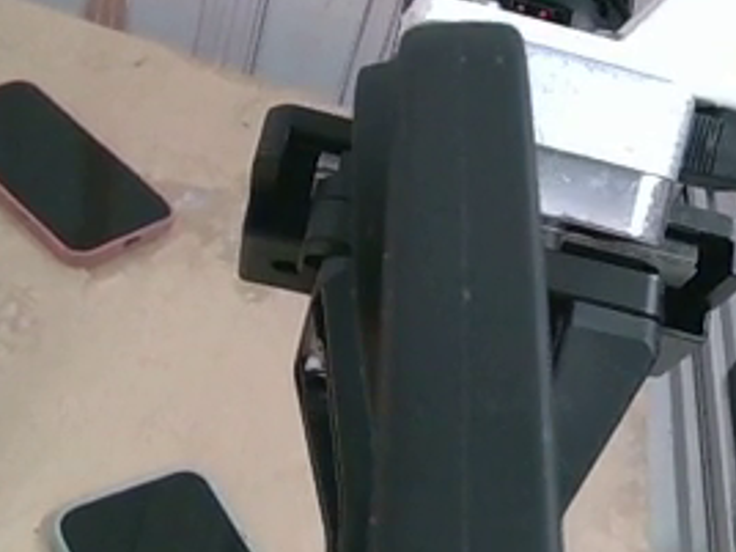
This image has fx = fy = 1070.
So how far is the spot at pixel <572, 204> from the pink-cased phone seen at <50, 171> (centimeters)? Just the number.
52.4
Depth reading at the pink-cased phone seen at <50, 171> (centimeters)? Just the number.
62.4
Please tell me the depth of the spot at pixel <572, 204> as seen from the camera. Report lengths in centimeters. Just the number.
14.7
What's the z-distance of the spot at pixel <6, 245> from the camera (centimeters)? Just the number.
58.8
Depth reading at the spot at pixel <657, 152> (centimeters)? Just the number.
14.6
